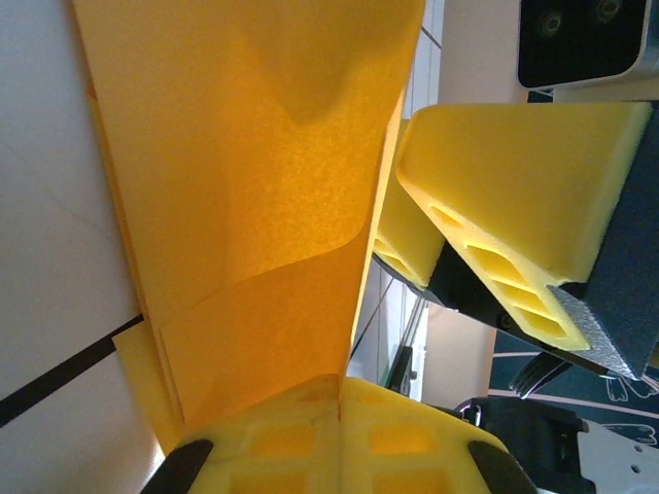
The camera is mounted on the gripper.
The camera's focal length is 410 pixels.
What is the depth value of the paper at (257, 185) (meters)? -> 0.086 meters
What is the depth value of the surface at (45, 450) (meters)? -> 0.065 meters
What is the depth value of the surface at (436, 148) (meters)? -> 0.076 meters
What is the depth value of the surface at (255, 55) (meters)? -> 0.078 meters
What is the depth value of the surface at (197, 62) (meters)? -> 0.072 meters
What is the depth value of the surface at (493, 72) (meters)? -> 0.526 meters
